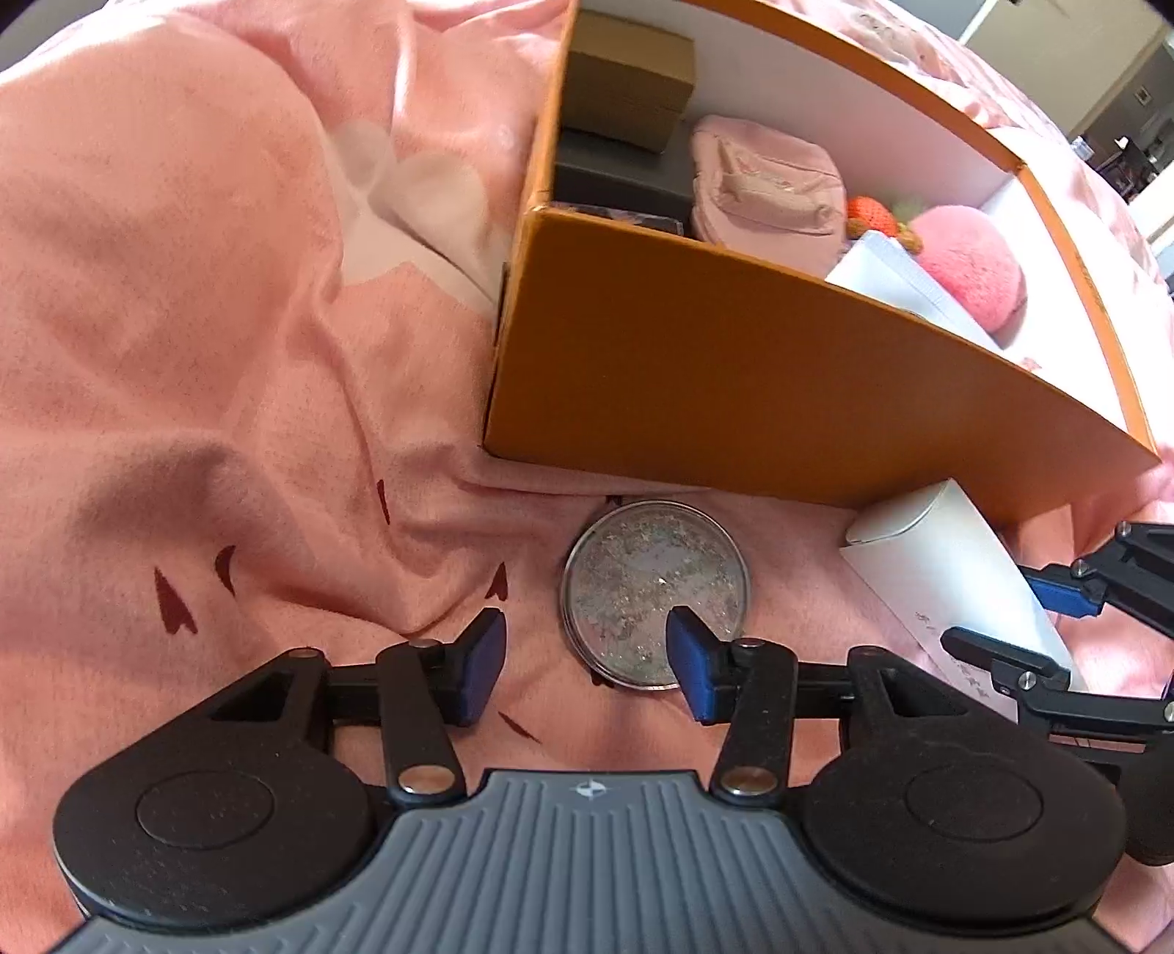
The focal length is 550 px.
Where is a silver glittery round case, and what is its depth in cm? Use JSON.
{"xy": [650, 558], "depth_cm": 19.9}
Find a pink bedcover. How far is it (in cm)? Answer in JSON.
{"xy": [258, 207], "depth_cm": 13.6}
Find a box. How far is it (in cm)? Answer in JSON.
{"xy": [650, 356], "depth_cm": 13.1}
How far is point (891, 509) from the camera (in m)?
0.203
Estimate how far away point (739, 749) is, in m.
0.067
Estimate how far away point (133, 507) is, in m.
0.079
